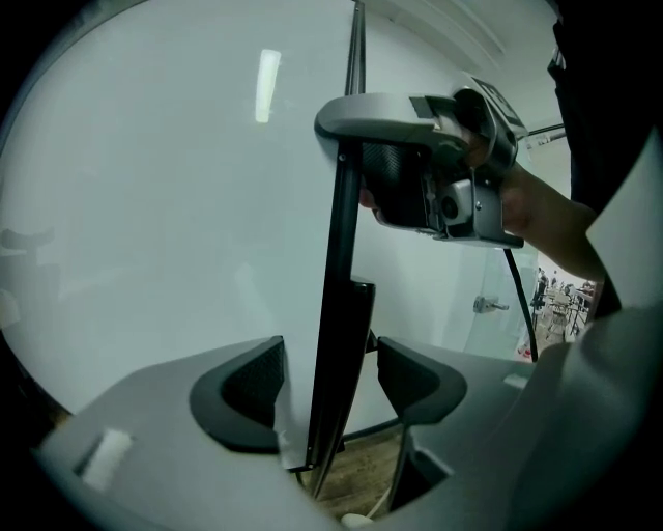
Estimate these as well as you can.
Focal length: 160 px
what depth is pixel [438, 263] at 426 millimeters from the camera.
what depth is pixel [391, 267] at 376 millimeters from the camera.
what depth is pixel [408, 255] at 387 millimeters from the camera.
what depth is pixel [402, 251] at 379 millimeters from the camera.
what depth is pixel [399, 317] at 409 millimeters from the camera.
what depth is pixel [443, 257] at 430 millimeters from the camera.
